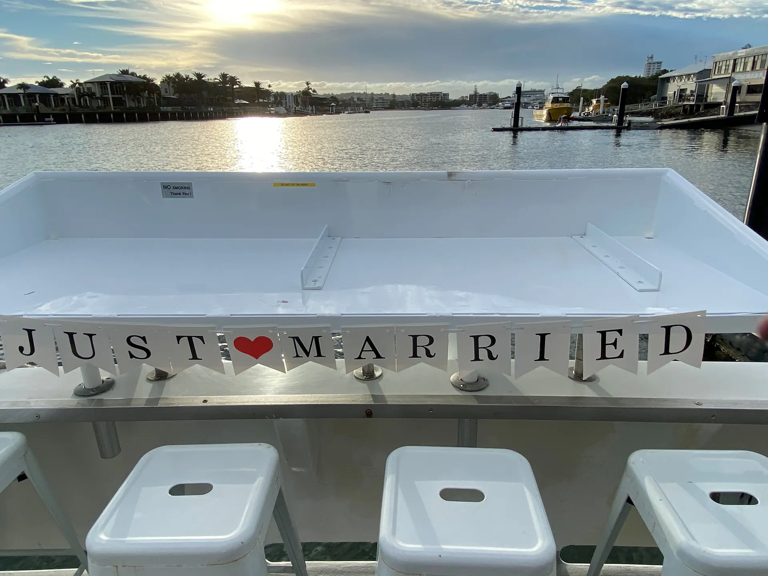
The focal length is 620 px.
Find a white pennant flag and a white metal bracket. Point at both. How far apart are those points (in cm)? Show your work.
White pennant flag: at (140, 346), depth: about 146.8 cm
White metal bracket: at (621, 259), depth: about 159.3 cm
Difference in the image plane: about 120.7 cm
Depth difference = 159.3 - 146.8 = 12.5 cm
Total distance = sqrt(difference in the image plane^2 + depth difference^2) = sqrt(120.7^2 + 12.5^2) = 121.3 cm
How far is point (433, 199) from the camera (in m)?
1.678
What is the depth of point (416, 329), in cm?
145.8
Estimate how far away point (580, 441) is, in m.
1.545
